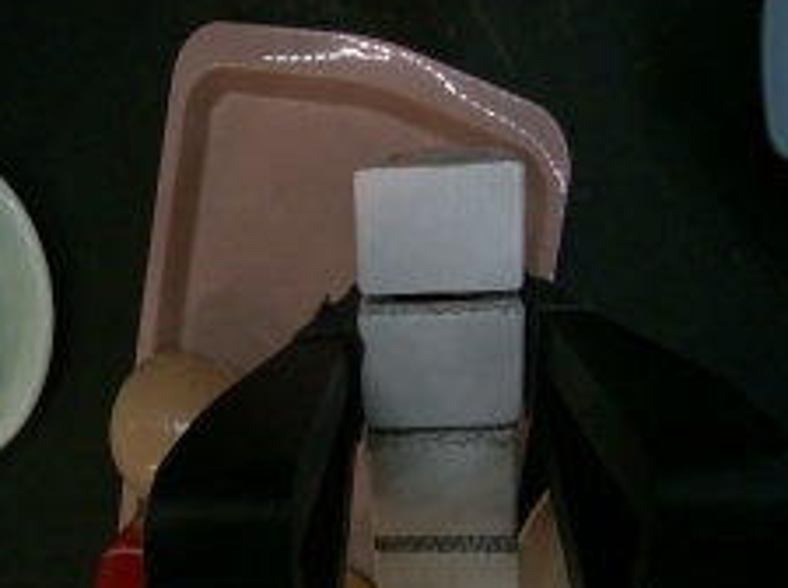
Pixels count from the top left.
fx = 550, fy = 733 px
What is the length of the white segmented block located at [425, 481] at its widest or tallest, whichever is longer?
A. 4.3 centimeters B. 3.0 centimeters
B
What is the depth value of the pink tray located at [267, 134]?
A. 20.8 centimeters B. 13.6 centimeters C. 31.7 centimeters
A
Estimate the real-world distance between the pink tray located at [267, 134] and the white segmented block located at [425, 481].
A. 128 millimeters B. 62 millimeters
A
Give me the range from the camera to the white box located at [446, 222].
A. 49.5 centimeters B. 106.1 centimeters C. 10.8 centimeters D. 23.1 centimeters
C
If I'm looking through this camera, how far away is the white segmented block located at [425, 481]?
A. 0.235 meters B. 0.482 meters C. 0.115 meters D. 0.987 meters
C
